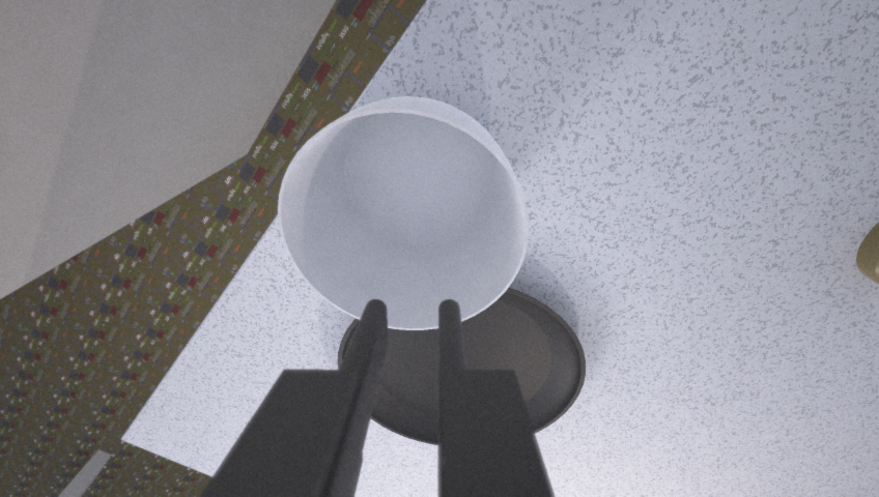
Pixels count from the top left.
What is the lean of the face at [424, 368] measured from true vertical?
90°.
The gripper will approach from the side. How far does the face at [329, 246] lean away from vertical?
5°.
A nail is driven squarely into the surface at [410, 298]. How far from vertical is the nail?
87°.
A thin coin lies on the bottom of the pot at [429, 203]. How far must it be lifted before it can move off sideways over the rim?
3.6 in.
